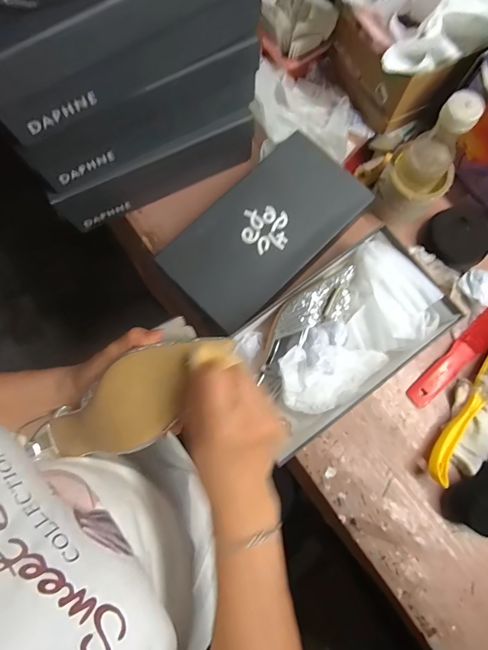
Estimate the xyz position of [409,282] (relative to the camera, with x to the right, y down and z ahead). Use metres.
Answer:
(0.208, -0.054, 0.451)

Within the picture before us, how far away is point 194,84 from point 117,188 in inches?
6.70

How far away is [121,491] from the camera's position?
34.1 cm

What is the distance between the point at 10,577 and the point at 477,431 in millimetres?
523

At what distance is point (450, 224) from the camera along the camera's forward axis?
53.0cm

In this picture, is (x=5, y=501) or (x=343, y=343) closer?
(x=5, y=501)

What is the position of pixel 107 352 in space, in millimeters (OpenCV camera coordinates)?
(-121, 24, 330)

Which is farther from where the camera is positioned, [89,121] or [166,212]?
[166,212]

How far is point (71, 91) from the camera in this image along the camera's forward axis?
0.356 meters

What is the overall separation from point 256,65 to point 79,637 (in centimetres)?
55.9

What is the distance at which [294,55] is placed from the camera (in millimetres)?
562

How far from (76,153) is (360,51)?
0.441 metres

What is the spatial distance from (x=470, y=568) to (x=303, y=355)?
0.355 metres

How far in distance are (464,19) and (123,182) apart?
0.491m

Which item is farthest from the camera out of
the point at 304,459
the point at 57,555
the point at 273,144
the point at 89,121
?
the point at 273,144

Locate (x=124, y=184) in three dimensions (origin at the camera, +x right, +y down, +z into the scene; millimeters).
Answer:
(-164, -197, 509)

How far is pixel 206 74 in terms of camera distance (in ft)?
1.400

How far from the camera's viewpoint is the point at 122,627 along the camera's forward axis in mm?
213

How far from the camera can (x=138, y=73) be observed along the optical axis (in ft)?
1.253

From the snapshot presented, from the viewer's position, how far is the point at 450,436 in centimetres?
48.7

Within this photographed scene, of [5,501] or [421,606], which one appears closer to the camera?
[5,501]

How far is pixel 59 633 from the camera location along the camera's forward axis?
0.622ft

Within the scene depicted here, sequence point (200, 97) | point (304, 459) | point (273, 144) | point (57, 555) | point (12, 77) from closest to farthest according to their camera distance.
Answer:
1. point (57, 555)
2. point (12, 77)
3. point (200, 97)
4. point (304, 459)
5. point (273, 144)
